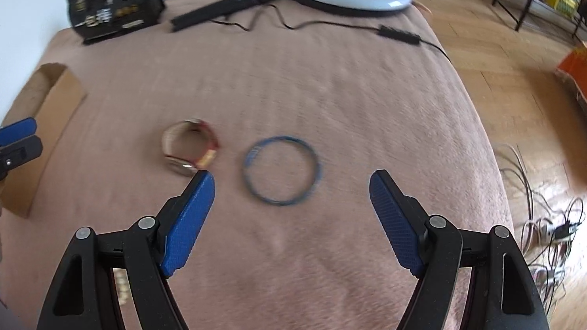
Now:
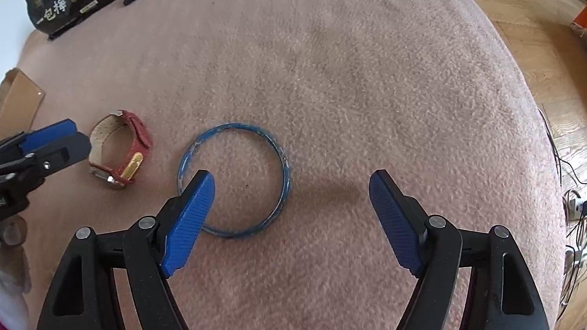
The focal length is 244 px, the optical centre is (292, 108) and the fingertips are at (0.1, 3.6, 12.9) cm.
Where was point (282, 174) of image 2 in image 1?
[316, 168]
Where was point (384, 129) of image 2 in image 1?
[377, 146]
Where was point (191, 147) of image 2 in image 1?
[252, 150]
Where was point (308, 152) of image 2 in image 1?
[332, 156]
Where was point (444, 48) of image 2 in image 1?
[419, 98]
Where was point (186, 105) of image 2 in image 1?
[246, 121]
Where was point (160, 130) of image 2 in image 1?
[226, 136]
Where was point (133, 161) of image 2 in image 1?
[208, 155]
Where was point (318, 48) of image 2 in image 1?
[337, 93]
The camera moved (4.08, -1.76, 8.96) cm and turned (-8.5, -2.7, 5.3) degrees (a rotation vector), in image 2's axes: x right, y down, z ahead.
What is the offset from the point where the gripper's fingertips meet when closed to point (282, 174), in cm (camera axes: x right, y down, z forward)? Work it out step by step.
Match in image 1: (316, 168)
Lens distortion: small
Corrected for the turn = (316, 168) rotated by (8.5, 2.7, -5.3) degrees = (331, 128)
Parallax in x = 331 - 282 = 49 px
Pixels from centre = 331 - 292 = 39 px
Depth = (focal length * move right - pixels from centre * move ahead) / parallax = (244 * 4.08 - 39 * 8.96) / 49 = (995.52 - 349.44) / 49 = 646.08 / 49 = 13.2 cm
Right of the camera = (x - centre x) * depth / focal length = (282 - 292) * 13.2 / 244 = -0.5 cm
Down from the camera = (y - centre y) * depth / focal length = (174 - 108) * 13.2 / 244 = 3.6 cm
From the fingertips = (right, down, depth) - fingertips = (-0.5, 3.6, 13.2) - (0.1, 3.6, 12.9) = (-0.6, 0.0, 0.3) cm
Would closing now pinch that exact spot? yes
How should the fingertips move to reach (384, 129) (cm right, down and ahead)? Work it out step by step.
Match in image 1: (377, 146)
Lens distortion: small
Corrected for the turn = (377, 146) rotated by (8.5, 2.7, -5.3) degrees = (391, 101)
Parallax in y = 101 - 129 = -28 px
Pixels from centre = 101 - 108 = -7 px
Depth = (focal length * move down - pixels from centre * move ahead) / parallax = (244 * (-1.76) - (-7) * 8.96) / (-28) = (-429.44 - (-62.72)) / (-28) = -366.72 / (-28) = 13.1 cm
Right of the camera ≈ 5.2 cm
Down from the camera ≈ 1.2 cm
From the fingertips = (right, down, depth) - fingertips = (5.2, 1.2, 13.1) - (0.1, 3.6, 12.9) = (5.1, -2.4, 0.2) cm
Would closing now pinch that exact spot? no
